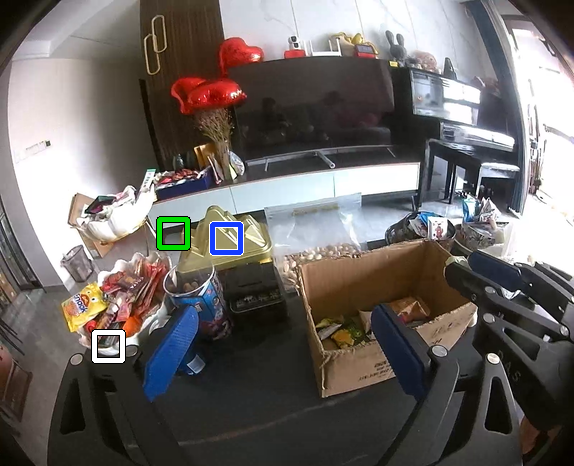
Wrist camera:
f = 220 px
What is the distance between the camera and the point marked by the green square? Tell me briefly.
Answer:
Somewhere near 144.6 cm.
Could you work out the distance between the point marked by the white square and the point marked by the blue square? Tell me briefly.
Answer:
Roughly 31.5 cm in a straight line.
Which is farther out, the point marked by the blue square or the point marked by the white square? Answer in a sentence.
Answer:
The point marked by the blue square is deeper.
